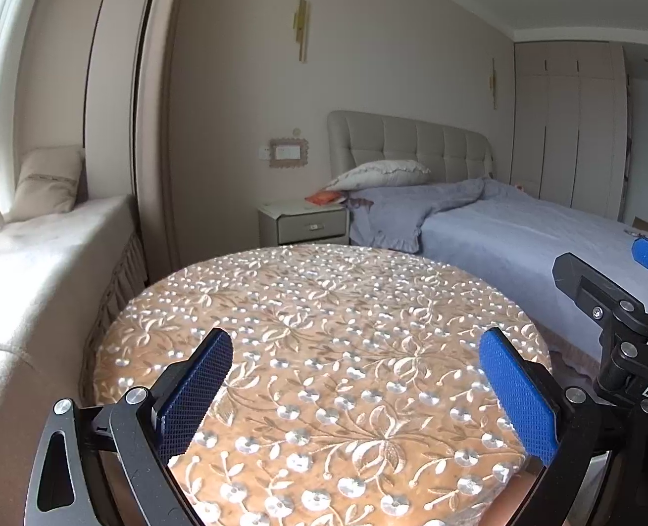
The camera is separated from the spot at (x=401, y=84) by 82.5 inches.
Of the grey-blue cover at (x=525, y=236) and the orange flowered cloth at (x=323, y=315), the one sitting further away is the grey-blue cover.
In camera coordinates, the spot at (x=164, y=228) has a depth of 45.1 inches.
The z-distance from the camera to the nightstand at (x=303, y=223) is 68.6 inches.
